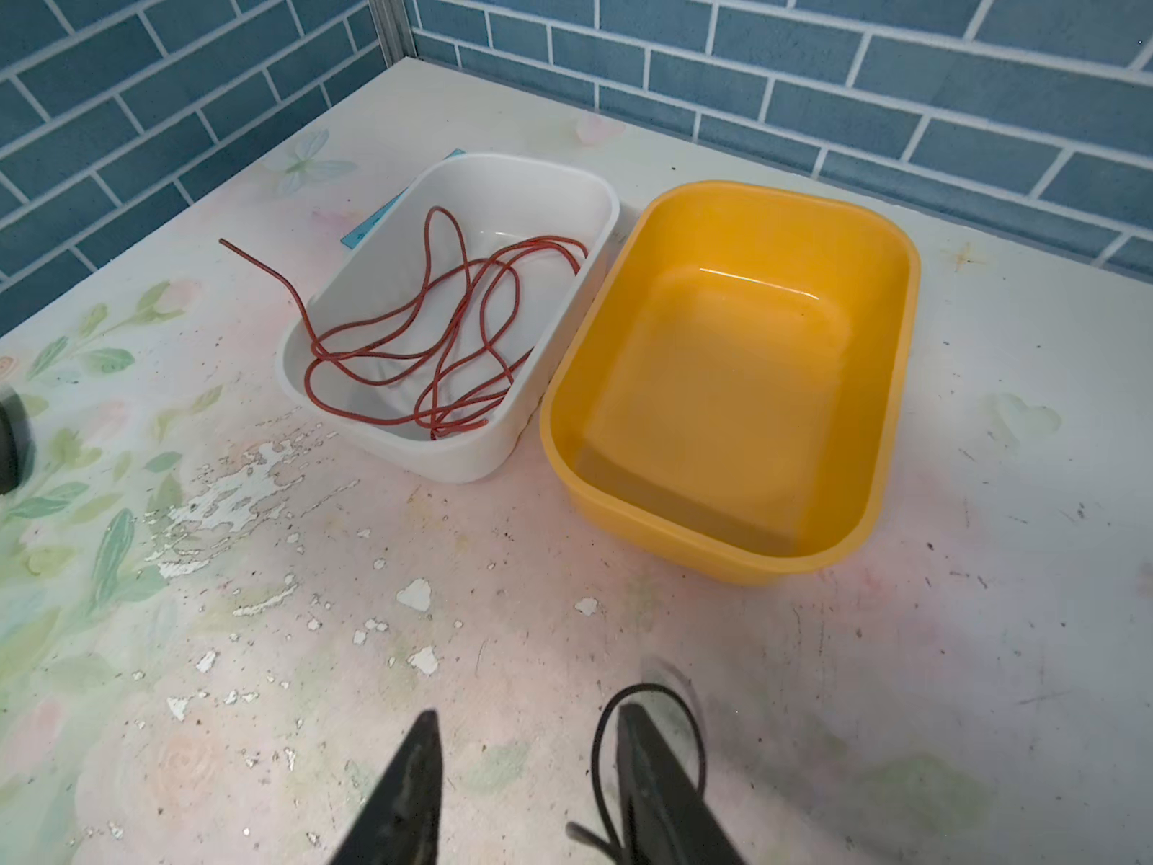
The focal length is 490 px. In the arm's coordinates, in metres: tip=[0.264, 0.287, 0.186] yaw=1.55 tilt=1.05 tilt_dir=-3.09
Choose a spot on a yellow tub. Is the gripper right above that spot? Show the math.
Yellow tub: at (722, 404)
Spot straight below the gripper: (568, 766)
Offset right in the image ≈ 0.114 m
Offset up in the image ≈ 0.190 m
Image right, in the arm's axes = (cos(yaw), sin(yaw)) = (cos(1.55), sin(1.55)) = (0.021, 1.000)
Image up, in the arm's axes = (-sin(yaw), cos(yaw)) = (-1.000, 0.021)
Move = offset right × image right + offset up × image up = 0.114 × (0.021, 1.000) + 0.190 × (-1.000, 0.021) = (-0.188, 0.118) m
Target = tip + move = (0.264, 0.287) + (-0.188, 0.118) = (0.076, 0.405) m
Distance to move = √((-0.188)² + 0.118²) = 0.222 m
Lined up (within 0.02 m)? 0.222 ≥ 0.02, so no
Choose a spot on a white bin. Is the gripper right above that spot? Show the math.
White bin: at (510, 200)
Spot straight below the gripper: (568, 766)
Offset right in the image ≈ -0.022 m
Offset up in the image ≈ 0.375 m
Image right, in the arm's axes = (cos(yaw), sin(yaw)) = (cos(1.55), sin(1.55)) = (0.021, 1.000)
Image up, in the arm's axes = (-sin(yaw), cos(yaw)) = (-1.000, 0.021)
Move = offset right × image right + offset up × image up = -0.022 × (0.021, 1.000) + 0.375 × (-1.000, 0.021) = (-0.375, -0.014) m
Target = tip + move = (0.264, 0.287) + (-0.375, -0.014) = (-0.111, 0.273) m
Distance to move = √((-0.375)² + (-0.014)²) = 0.375 m
Lined up (within 0.02 m)? 0.375 ≥ 0.02, so no
